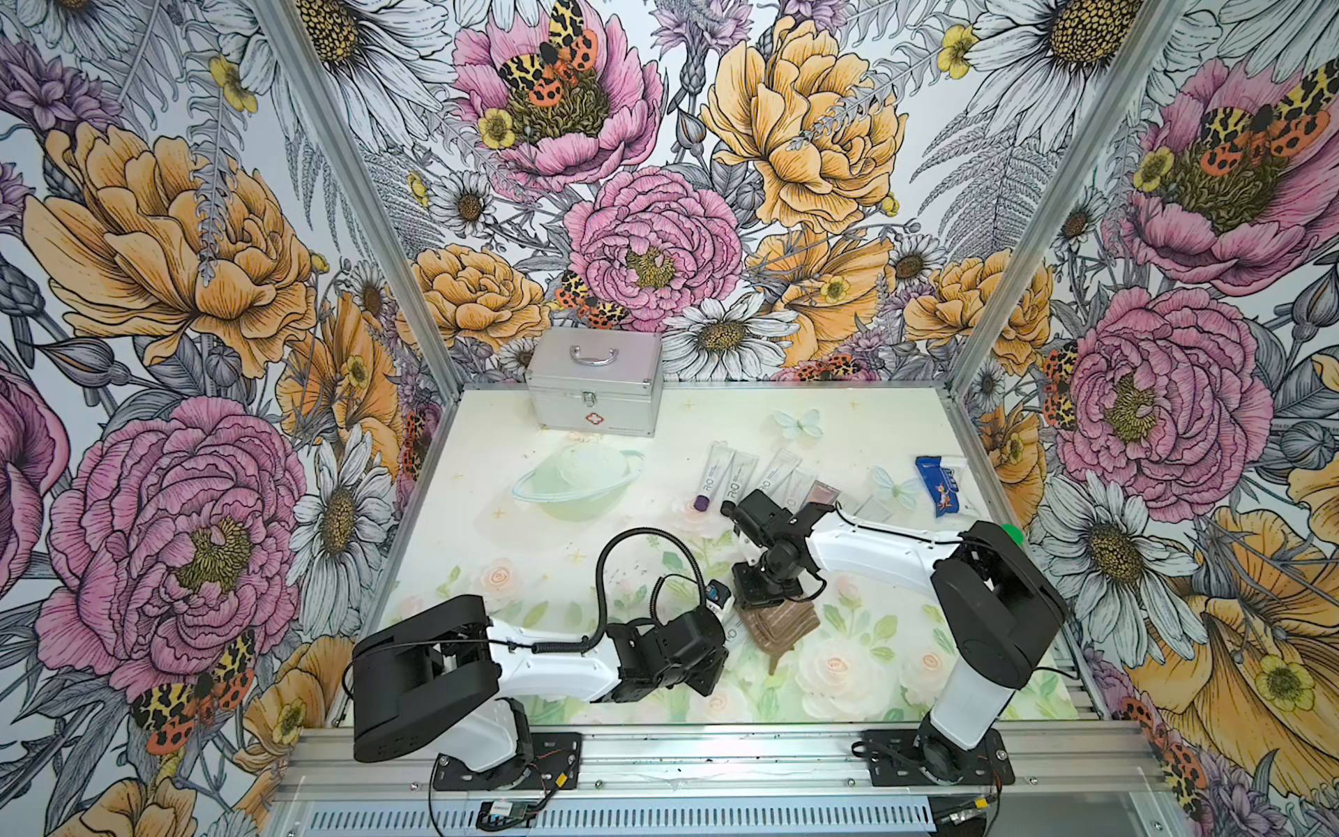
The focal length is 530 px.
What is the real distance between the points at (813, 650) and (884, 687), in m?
0.118
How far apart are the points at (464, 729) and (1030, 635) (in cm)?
55.1
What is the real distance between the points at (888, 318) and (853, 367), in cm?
15.1
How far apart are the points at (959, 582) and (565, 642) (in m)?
0.387
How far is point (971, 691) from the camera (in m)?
0.569
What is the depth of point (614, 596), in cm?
92.1
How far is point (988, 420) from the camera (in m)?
1.172
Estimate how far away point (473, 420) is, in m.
1.171
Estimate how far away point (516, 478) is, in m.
1.075
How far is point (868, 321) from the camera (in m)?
1.140
